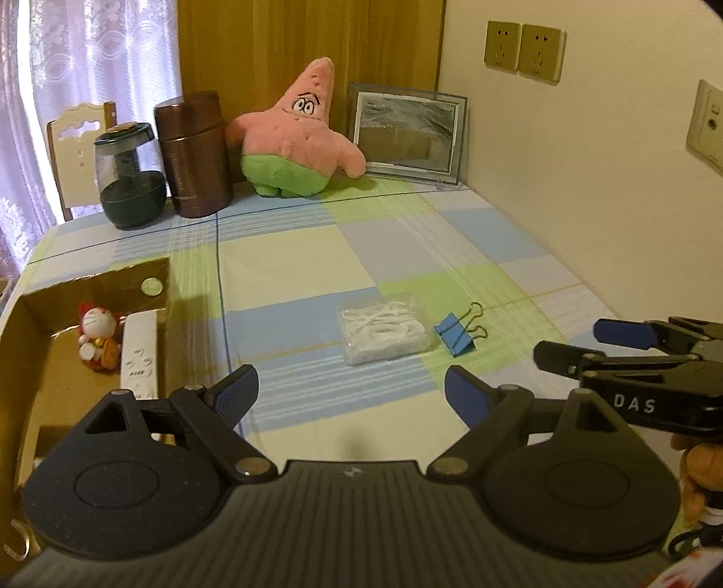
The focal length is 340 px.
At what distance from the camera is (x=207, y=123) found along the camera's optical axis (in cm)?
43.3

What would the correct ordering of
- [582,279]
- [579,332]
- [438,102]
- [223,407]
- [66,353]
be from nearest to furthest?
1. [223,407]
2. [66,353]
3. [579,332]
4. [582,279]
5. [438,102]

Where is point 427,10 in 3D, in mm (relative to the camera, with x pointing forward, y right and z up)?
(486, 149, 546)

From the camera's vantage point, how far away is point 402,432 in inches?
9.90

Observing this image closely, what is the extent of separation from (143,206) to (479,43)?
64.4 centimetres

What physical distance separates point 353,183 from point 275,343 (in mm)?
370

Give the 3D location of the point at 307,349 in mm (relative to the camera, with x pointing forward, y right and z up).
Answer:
(314, -42, -59)

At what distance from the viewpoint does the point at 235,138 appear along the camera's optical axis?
50.1 centimetres

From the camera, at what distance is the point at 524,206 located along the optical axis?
492 mm

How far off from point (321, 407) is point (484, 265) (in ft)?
0.929

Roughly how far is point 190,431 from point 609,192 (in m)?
0.483

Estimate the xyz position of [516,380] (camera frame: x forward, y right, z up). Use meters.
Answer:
(0.287, 0.157, -0.089)

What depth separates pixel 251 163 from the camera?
49.5 centimetres

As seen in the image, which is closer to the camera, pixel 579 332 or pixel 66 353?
pixel 66 353

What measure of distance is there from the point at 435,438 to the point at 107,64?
155.8 centimetres

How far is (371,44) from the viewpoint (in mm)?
510

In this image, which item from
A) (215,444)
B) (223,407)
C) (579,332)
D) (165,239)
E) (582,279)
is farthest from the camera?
(165,239)

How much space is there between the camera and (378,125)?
57.1 cm

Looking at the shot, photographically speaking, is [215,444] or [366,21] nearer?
[215,444]

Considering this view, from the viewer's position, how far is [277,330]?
1.089 feet

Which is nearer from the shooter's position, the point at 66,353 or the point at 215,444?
the point at 215,444

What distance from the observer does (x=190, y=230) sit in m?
0.472

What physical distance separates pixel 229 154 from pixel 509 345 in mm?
515
